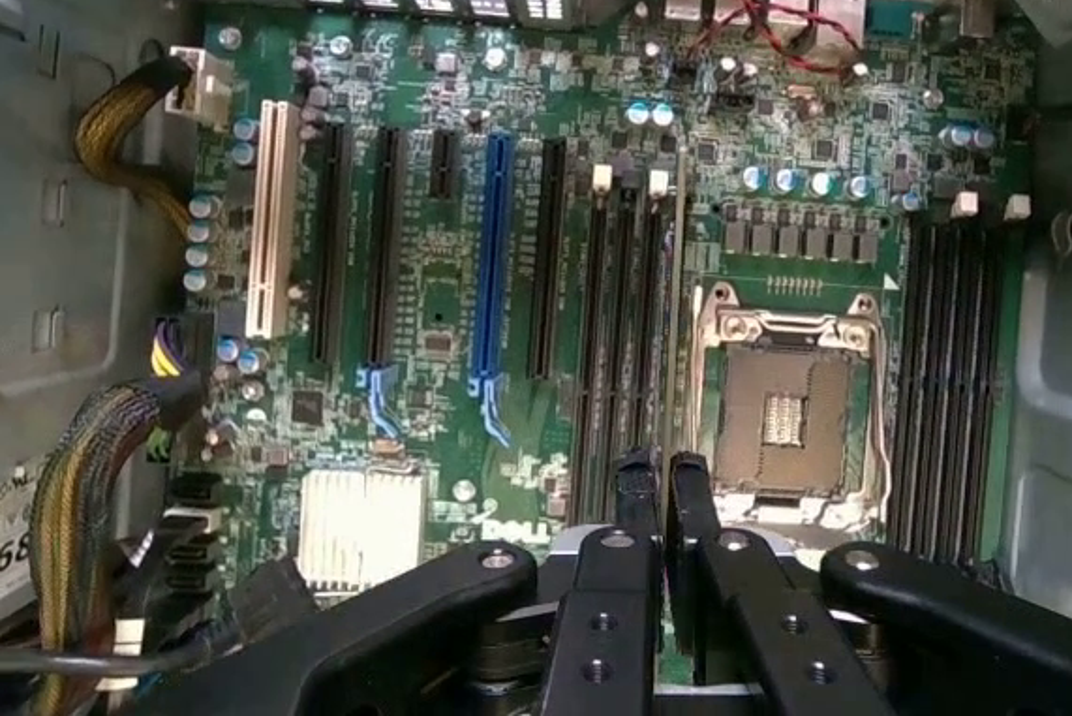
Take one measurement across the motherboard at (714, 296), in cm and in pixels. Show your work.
Real span ≈ 31.8 cm
Opposite edges: (189, 307), (1017, 290)
Apparent span = √((1017 − 189)² + (307 − 290)²) = 828 px
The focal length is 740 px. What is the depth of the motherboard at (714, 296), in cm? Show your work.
Depth = focal length × real span / apparent span = 740 × 31.8 / 828 = 28.4 cm
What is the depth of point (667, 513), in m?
0.141
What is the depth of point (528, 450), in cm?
28.2
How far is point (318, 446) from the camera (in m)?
0.280
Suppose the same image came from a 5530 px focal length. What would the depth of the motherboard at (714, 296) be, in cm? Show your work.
Depth = focal length × real span / apparent span = 5530 × 31.8 / 828 = 212.4 cm
